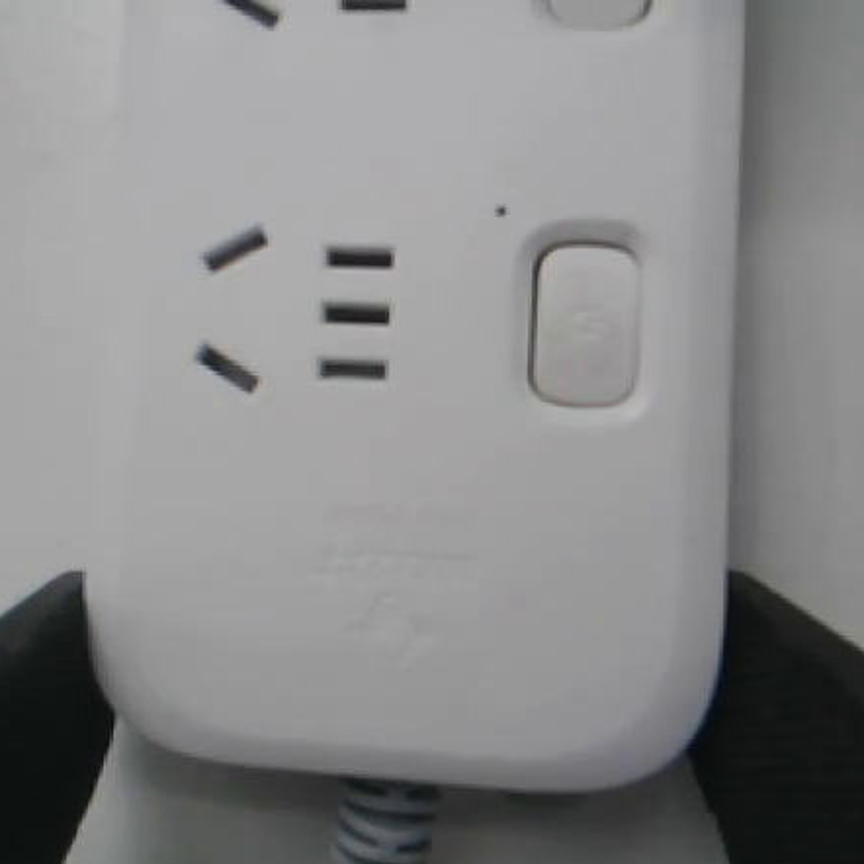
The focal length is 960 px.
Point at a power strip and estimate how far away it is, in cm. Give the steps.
Position in the image: (411, 542)
Endpoints: (111, 377), (728, 398)
Span in the image = √((728 − 111)² + (398 − 377)²) = 617 px
Physical span ≈ 6.8 cm
Distance = focal length × physical span / span in the image = 960 × 6.8 / 617 = 10.6 cm
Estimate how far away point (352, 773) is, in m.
0.102
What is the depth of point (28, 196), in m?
0.138
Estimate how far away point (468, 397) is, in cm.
10.3
